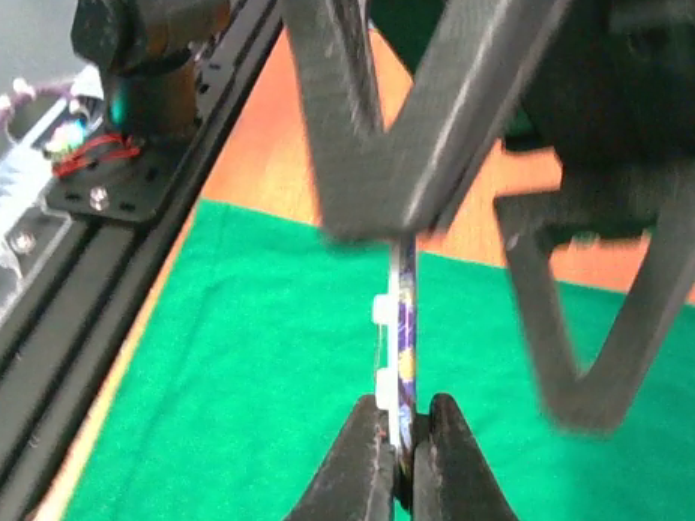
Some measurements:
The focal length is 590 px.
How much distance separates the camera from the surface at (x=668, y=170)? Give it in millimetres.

I'd estimate 148 millimetres.

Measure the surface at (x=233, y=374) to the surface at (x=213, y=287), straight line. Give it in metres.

~0.061 metres

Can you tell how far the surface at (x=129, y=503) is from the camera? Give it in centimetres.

That's 28.0 centimetres.

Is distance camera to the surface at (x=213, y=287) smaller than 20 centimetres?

no

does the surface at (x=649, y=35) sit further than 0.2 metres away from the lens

no

